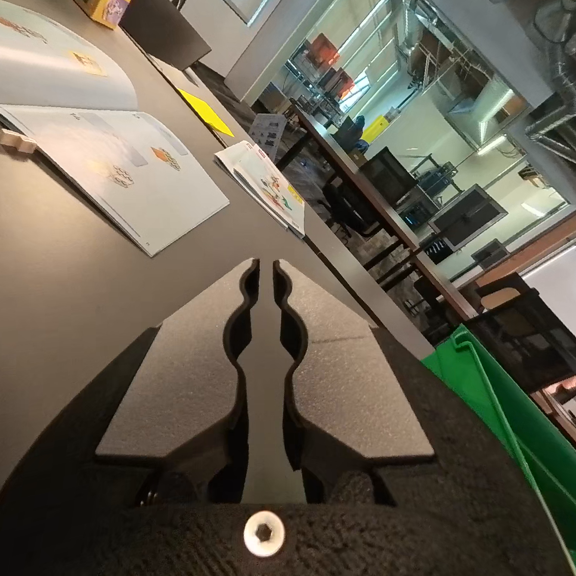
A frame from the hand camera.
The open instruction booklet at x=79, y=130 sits 23.8 cm from the camera.
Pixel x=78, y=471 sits 5.9 cm from the camera.
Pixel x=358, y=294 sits 50.6 cm from the camera.
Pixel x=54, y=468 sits 5.9 cm from the camera.
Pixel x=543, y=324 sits 170.2 cm from the camera.
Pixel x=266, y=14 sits 471.5 cm from the camera.
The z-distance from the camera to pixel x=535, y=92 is 412.8 cm.
